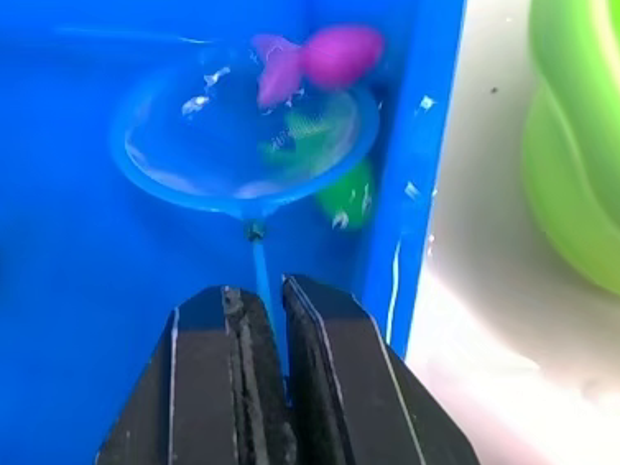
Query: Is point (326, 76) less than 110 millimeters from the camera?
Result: No
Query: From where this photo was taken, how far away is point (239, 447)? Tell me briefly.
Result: Close to 60 millimeters.
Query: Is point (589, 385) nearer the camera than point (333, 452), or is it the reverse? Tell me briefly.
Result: Point (333, 452), it seems.
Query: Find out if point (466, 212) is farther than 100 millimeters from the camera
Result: Yes
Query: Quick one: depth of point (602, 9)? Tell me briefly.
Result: Close to 121 millimeters.
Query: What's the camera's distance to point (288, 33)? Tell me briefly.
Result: About 197 millimeters from the camera.
